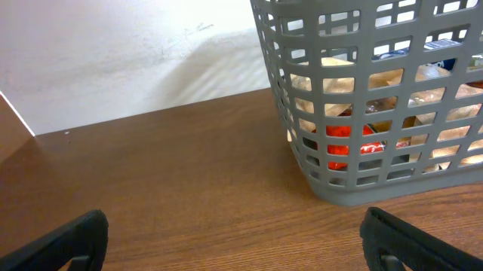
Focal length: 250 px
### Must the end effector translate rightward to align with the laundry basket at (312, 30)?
Yes.

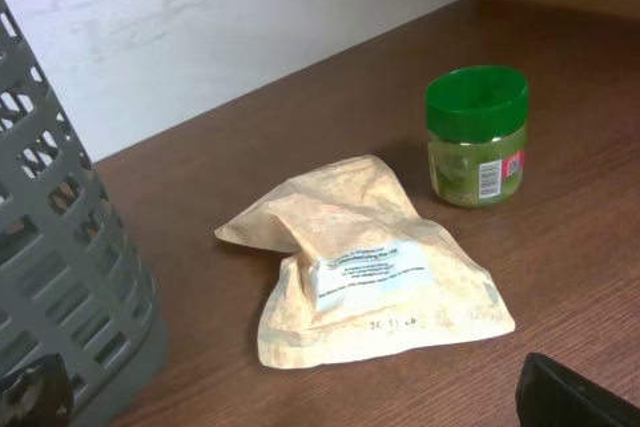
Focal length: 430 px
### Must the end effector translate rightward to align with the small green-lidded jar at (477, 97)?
Yes.

